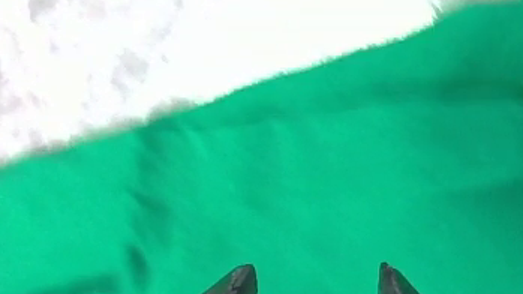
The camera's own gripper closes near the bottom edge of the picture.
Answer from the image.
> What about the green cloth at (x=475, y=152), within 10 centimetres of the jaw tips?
Yes
